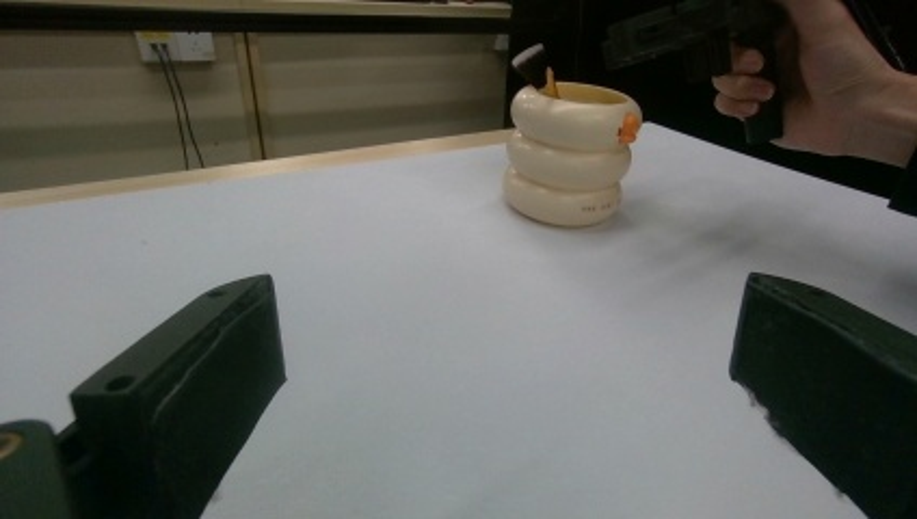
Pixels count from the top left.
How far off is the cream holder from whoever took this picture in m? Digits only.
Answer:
0.352
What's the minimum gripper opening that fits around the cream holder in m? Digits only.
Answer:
0.097
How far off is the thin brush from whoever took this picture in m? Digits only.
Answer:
0.357
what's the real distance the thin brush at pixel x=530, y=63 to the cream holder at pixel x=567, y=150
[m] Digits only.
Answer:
0.073
